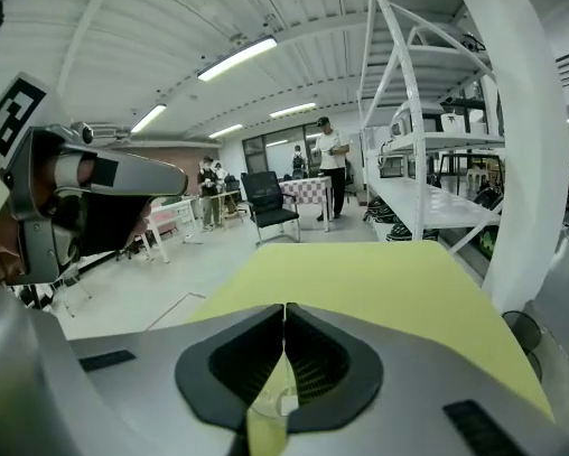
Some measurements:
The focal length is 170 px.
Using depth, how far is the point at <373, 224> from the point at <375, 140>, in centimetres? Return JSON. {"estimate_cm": 378.6}
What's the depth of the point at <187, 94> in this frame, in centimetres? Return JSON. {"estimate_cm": 250.8}
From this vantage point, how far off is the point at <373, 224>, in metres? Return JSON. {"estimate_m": 1.944}
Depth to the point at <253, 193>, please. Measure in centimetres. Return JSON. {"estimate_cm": 204.8}
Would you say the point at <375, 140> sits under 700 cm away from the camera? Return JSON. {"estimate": true}
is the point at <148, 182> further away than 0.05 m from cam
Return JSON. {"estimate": true}
